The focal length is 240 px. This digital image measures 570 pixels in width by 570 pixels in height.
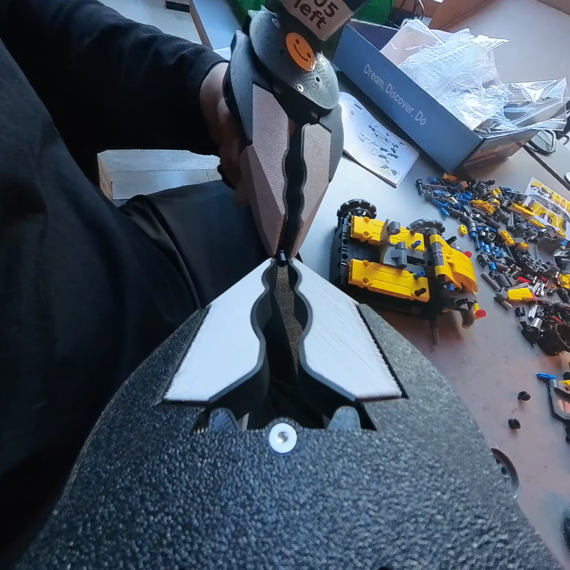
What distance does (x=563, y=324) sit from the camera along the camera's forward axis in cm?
24.7

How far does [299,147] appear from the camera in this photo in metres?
0.161

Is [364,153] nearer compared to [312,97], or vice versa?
[312,97]

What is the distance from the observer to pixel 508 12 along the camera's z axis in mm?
497

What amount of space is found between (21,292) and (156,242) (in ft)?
0.678

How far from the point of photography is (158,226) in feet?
1.024

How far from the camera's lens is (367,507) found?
0.042 meters

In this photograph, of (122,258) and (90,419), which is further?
(122,258)

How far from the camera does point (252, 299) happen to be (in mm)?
100

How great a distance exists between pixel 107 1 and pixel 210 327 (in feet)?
9.610

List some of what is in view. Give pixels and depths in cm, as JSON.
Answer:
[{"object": "instruction booklet", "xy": [379, 148], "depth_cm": 36.4}, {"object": "blue box", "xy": [416, 108], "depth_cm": 36.3}]

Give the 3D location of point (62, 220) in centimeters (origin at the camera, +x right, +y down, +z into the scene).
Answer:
(-14.5, -4.2, 15.6)

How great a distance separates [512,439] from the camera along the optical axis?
0.646 feet

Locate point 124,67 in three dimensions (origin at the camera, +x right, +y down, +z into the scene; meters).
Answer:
(-0.143, -0.194, 0.213)

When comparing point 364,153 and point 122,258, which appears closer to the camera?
point 122,258

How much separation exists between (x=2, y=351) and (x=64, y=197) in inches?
4.19

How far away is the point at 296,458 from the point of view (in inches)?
1.93

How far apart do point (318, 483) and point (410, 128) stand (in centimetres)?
48.3
